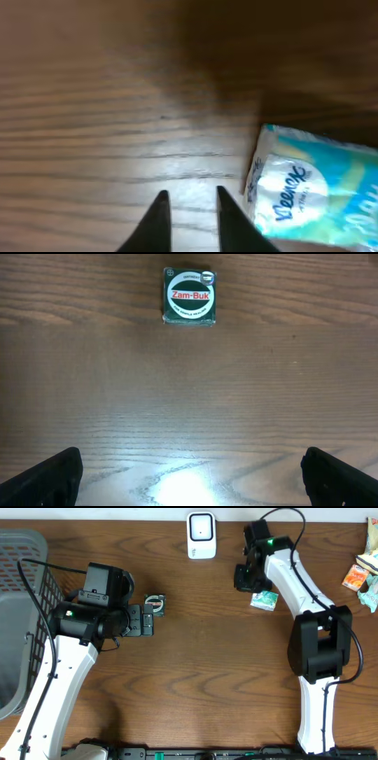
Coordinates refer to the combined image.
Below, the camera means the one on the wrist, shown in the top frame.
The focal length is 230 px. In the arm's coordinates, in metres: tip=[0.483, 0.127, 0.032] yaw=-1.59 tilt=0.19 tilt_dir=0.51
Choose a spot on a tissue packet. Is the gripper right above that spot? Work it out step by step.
Tissue packet: pixel (322, 189)
Where the gripper would land: (194, 166)
Error right in the picture ~ 0.056 m
Error up in the picture ~ 0.009 m (measured in the arm's xy plane; from this camera angle, the point appears below the landing spot)
Picture right, in the arm's axes = (cos(yaw), sin(yaw)) = (cos(-1.59), sin(-1.59)) = (-0.019, -1.000)
Picture up, in the arm's axes = (-sin(yaw), cos(yaw)) = (1.000, -0.019)
Move = error right * picture right + error up * picture up = 0.056 * (-0.019, -1.000) + 0.009 * (1.000, -0.019) = (0.008, -0.056) m
New position = tip + move = (0.483, 0.127) + (0.008, -0.056) = (0.491, 0.071) m
Distance to move = sqrt(0.008**2 + (-0.056)**2) = 0.057 m
Lined up (within 0.02 m)? 0.057 >= 0.02, so no
